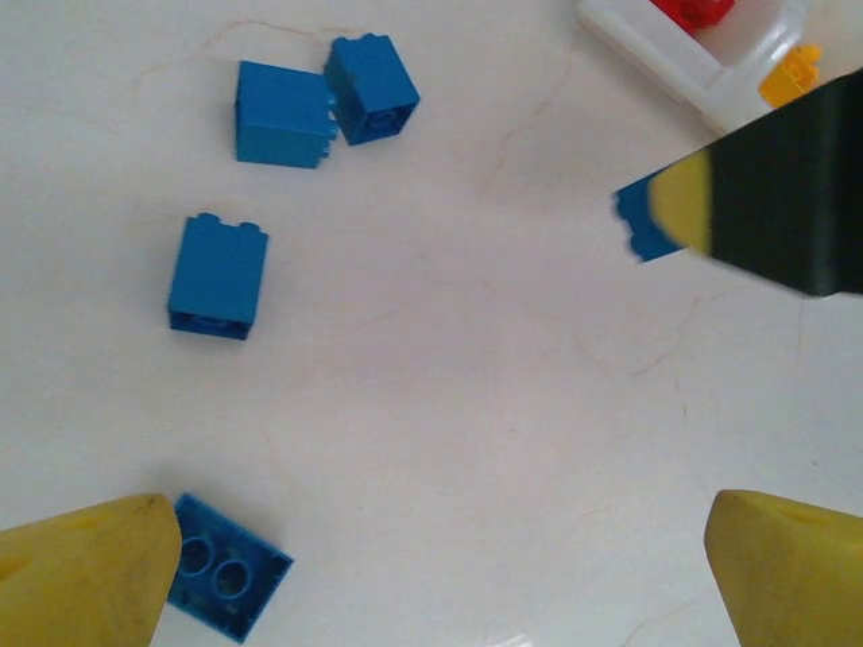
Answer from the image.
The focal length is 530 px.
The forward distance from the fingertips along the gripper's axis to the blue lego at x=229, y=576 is 6.1 cm.
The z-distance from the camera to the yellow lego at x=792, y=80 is 38.7 cm.
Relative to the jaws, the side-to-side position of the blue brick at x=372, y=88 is 3.1 cm left.
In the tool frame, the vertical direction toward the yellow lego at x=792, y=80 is up.
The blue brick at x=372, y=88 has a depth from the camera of 25.2 cm.
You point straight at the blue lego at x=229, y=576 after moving 7.5 cm left and 9.2 cm down.
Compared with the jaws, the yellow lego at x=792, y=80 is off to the right.
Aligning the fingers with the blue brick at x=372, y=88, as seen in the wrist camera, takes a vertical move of 6.4 cm up.
